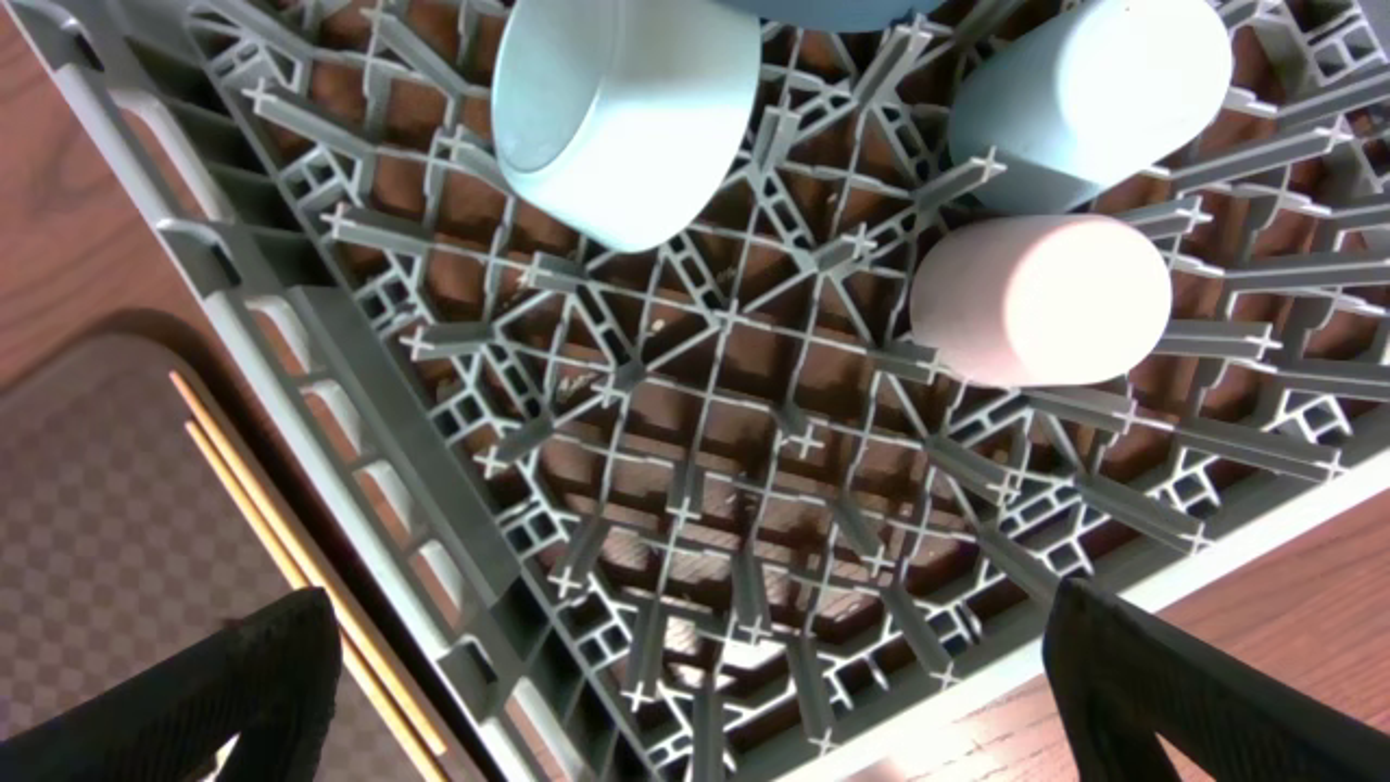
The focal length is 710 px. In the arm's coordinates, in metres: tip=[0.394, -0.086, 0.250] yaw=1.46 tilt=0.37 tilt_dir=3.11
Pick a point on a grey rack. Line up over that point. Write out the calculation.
Grey rack: at (717, 435)
Where the gripper would land: (707, 430)
Gap right in the picture ≈ 0.004 m
Gap up in the picture ≈ -0.003 m
Picture right, in the arm's axes = (cos(yaw), sin(yaw)) = (cos(1.46), sin(1.46)) = (0.111, 0.994)
Picture up, in the arm's axes = (-sin(yaw), cos(yaw)) = (-0.994, 0.111)
Move = gap right · picture right + gap up · picture up = 0.004 · (0.111, 0.994) + (-0.003) · (-0.994, 0.111) = (0.003, 0.004) m
Goal = tip + move = (0.394, -0.086) + (0.003, 0.004) = (0.397, -0.082) m
Distance to move = √(0.003² + 0.004²) = 0.005 m
Lined up before the move (within 0.02 m)? 0.005 < 0.02, so yes
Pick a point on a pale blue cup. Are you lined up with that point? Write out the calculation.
Pale blue cup: at (1087, 87)
Where the gripper would land: (707, 430)
Gap right in the picture ≈ 0.127 m
Gap up in the picture ≈ 0.128 m
Picture right, in the arm's axes = (cos(yaw), sin(yaw)) = (cos(1.46), sin(1.46)) = (0.111, 0.994)
Picture up, in the arm's axes = (-sin(yaw), cos(yaw)) = (-0.994, 0.111)
Move = gap right · picture right + gap up · picture up = 0.127 · (0.111, 0.994) + 0.128 · (-0.994, 0.111) = (-0.113, 0.140) m
Goal = tip + move = (0.394, -0.086) + (-0.113, 0.140) = (0.281, 0.054) m
Distance to move = √((-0.113)² + 0.140²) = 0.180 m
Lined up (within 0.02 m)? 0.180 ≥ 0.02, so no
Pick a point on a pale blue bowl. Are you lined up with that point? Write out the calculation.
Pale blue bowl: at (620, 109)
Where the gripper would land: (707, 430)
Gap right in the picture ≈ -0.028 m
Gap up in the picture ≈ 0.118 m
Picture right, in the arm's axes = (cos(yaw), sin(yaw)) = (cos(1.46), sin(1.46)) = (0.111, 0.994)
Picture up, in the arm's axes = (-sin(yaw), cos(yaw)) = (-0.994, 0.111)
Move = gap right · picture right + gap up · picture up = -0.028 · (0.111, 0.994) + 0.118 · (-0.994, 0.111) = (-0.120, -0.015) m
Goal = tip + move = (0.394, -0.086) + (-0.120, -0.015) = (0.274, -0.101) m
Distance to move = √((-0.120)² + (-0.015)²) = 0.121 m
Lined up (within 0.02 m)? 0.121 ≥ 0.02, so no
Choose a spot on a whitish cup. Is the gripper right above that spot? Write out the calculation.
Whitish cup: at (1043, 294)
Where the gripper would land: (707, 430)
Gap right in the picture ≈ 0.115 m
Gap up in the picture ≈ 0.059 m
Picture right, in the arm's axes = (cos(yaw), sin(yaw)) = (cos(1.46), sin(1.46)) = (0.111, 0.994)
Picture up, in the arm's axes = (-sin(yaw), cos(yaw)) = (-0.994, 0.111)
Move = gap right · picture right + gap up · picture up = 0.115 · (0.111, 0.994) + 0.059 · (-0.994, 0.111) = (-0.046, 0.121) m
Goal = tip + move = (0.394, -0.086) + (-0.046, 0.121) = (0.348, 0.035) m
Distance to move = √((-0.046)² + 0.121²) = 0.129 m
Lined up (within 0.02 m)? 0.129 ≥ 0.02, so no
